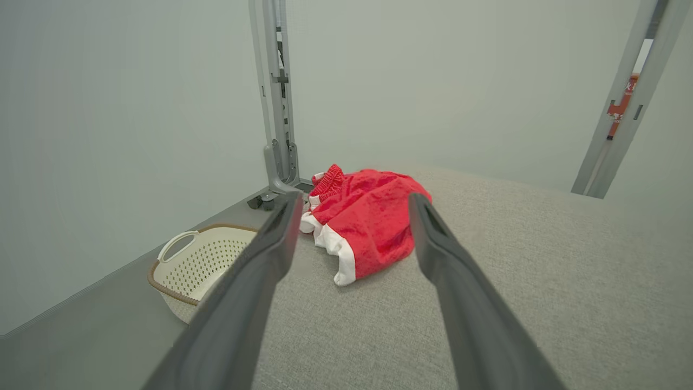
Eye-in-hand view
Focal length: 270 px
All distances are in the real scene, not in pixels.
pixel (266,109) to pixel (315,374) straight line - 0.946 m
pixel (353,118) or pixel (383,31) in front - pixel (383,31)
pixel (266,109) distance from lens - 1.006 m
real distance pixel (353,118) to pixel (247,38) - 0.440 m
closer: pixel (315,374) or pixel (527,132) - pixel (315,374)
